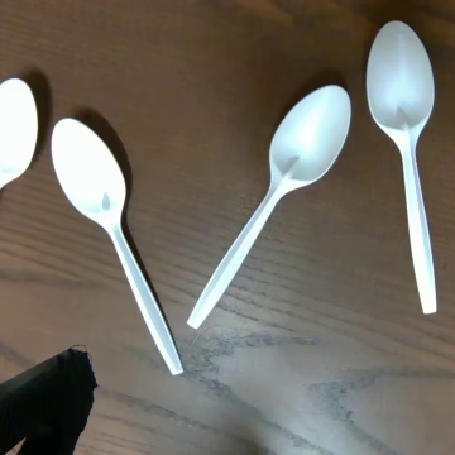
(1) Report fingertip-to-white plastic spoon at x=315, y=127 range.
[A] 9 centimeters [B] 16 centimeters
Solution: [B] 16 centimeters
